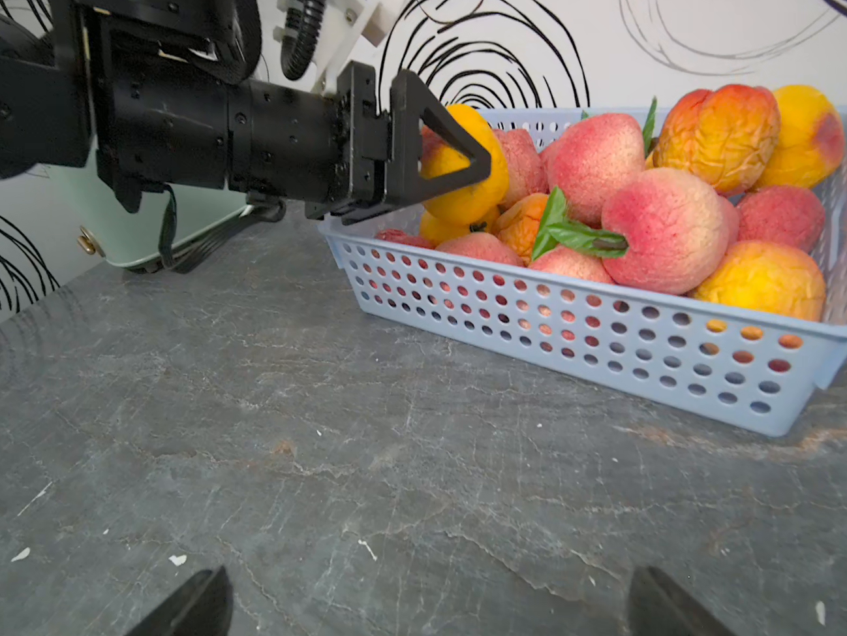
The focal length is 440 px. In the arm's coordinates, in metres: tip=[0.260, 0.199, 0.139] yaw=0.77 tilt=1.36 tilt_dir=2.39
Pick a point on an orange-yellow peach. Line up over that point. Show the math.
Orange-yellow peach: pixel (718, 135)
Where the gripper would land: below the picture
Offset right in the picture: about 0.177 m
Offset up in the picture: about 0.247 m
Picture right, in the arm's axes = (cos(yaw), sin(yaw)) = (cos(0.77), sin(0.77)) = (0.718, 0.696)
Picture up, in the arm's axes = (-sin(yaw), cos(yaw)) = (-0.696, 0.718)
Move = offset right * picture right + offset up * picture up = 0.177 * (0.718, 0.696) + 0.247 * (-0.696, 0.718) = (-0.045, 0.301) m
New position = tip + move = (0.260, 0.199) + (-0.045, 0.301) = (0.215, 0.500) m
Distance to move = sqrt((-0.045)^2 + 0.301^2) = 0.304 m
Lined up already (within 0.02 m)? 0.304 >= 0.02, so no
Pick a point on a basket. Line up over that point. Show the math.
Basket: pixel (727, 364)
Where the gripper would land: below the picture
Offset right in the picture: about 0.137 m
Offset up in the picture: about 0.128 m
Picture right, in the arm's axes = (cos(yaw), sin(yaw)) = (cos(0.77), sin(0.77)) = (0.718, 0.696)
Picture up, in the arm's axes = (-sin(yaw), cos(yaw)) = (-0.696, 0.718)
Move = offset right * picture right + offset up * picture up = 0.137 * (0.718, 0.696) + 0.128 * (-0.696, 0.718) = (0.009, 0.187) m
New position = tip + move = (0.260, 0.199) + (0.009, 0.187) = (0.269, 0.386) m
Distance to move = sqrt(0.009^2 + 0.187^2) = 0.187 m
Lined up already (within 0.02 m)? 0.187 >= 0.02, so no
